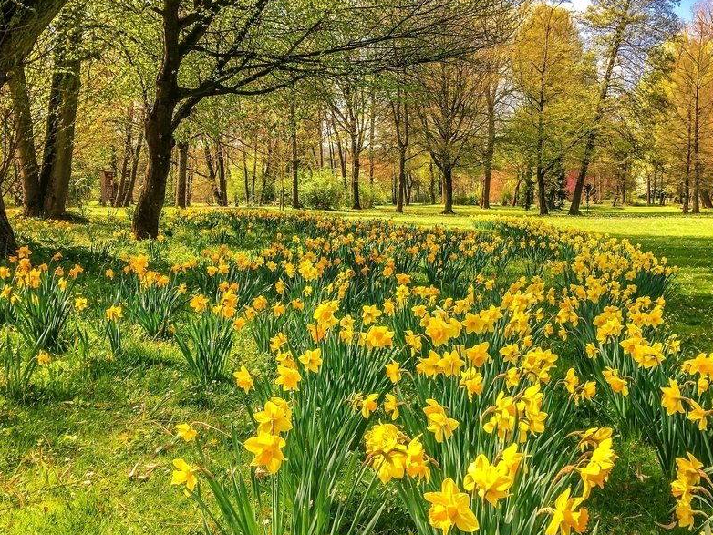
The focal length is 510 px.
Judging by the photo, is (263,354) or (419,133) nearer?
(263,354)

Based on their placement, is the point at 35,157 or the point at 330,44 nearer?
the point at 330,44

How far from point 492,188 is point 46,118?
164ft

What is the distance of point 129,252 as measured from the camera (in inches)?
270

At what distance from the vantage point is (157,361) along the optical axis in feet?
10.9

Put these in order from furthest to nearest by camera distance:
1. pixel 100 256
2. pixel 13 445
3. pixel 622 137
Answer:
pixel 622 137 > pixel 100 256 > pixel 13 445

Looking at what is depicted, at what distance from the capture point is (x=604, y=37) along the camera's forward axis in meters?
24.0

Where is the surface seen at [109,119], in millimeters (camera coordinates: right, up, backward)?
(-7641, 4576, -15919)

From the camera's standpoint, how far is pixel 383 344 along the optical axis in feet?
6.89

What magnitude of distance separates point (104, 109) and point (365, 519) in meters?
14.4

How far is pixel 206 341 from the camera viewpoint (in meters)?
2.96

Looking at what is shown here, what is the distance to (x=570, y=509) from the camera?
3.60 feet

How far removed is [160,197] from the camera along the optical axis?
854 centimetres

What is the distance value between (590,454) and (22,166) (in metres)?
12.6

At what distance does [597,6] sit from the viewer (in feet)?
80.2

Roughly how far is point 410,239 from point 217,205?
19890 mm

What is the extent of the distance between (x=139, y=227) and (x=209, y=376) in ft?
20.7

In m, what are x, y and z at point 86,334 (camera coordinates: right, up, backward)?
(-1.68, -0.41, -3.20)

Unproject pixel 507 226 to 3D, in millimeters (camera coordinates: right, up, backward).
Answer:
(2796, 757, -9447)

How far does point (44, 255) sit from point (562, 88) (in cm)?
2494

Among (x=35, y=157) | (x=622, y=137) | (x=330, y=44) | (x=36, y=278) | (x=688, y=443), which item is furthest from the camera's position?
(x=622, y=137)

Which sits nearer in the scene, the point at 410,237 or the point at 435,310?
the point at 435,310

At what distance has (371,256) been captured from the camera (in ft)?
17.1
